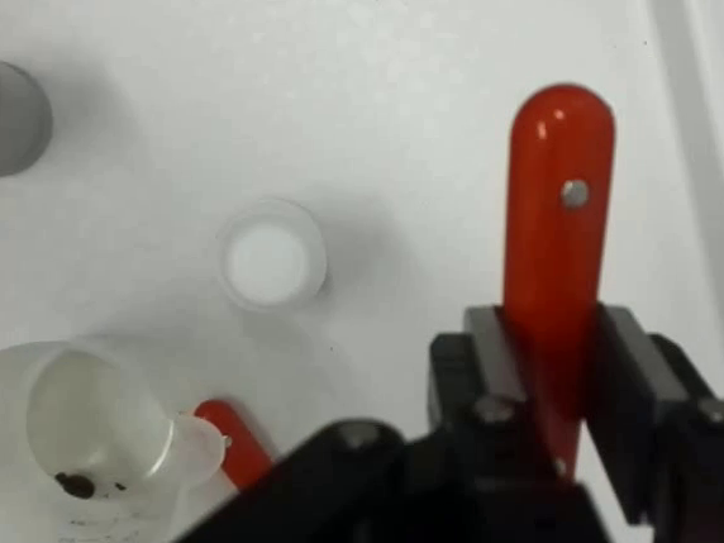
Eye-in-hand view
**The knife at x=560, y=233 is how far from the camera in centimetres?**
16.0 cm

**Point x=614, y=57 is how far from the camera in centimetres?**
38.2 cm

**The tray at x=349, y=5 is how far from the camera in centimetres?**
37.2 cm

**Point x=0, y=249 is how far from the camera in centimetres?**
36.5 cm

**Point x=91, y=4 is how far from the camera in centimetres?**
36.5 cm

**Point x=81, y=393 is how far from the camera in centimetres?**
32.6 cm

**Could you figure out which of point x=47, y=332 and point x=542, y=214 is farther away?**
Point x=47, y=332

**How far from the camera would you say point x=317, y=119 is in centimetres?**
37.3 cm

